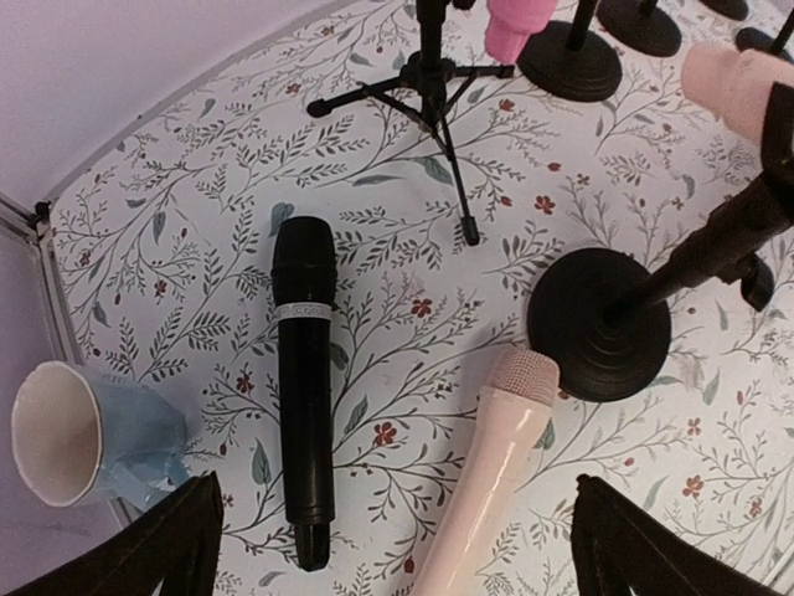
(1) Along the approach direction, how far is the blue cup at x=119, y=452 past the fingertips? Tell me briefly.
Solution: That'd be 65 millimetres.
(2) Is the microphone at x=304, y=261 left or right of the robot hand? Tell me briefly.
Solution: left
(3) Tell me which way, left or right, the TCP should go for the blue cup at x=119, y=452. Tell me briefly.
Solution: Going by the photo, left.
